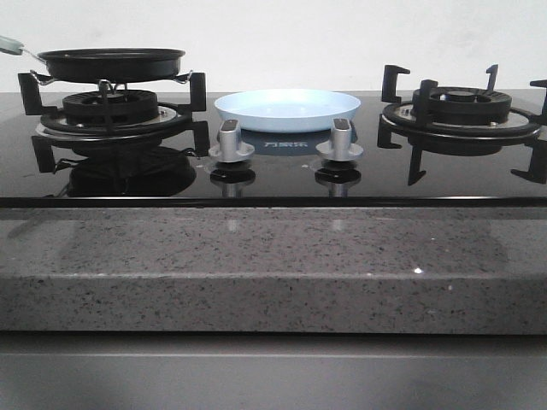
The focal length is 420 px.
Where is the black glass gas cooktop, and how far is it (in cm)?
(285, 170), 84.8 cm
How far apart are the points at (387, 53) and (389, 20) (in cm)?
5.5
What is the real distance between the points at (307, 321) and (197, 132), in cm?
37.7
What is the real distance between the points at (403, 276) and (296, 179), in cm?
62.9
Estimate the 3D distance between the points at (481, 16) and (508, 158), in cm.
27.2
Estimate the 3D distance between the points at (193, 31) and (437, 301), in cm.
67.6
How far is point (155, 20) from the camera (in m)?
0.750
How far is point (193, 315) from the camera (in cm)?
24.5
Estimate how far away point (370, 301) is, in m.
0.239
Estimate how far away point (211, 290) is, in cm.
23.8
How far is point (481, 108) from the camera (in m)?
0.465
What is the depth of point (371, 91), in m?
0.781
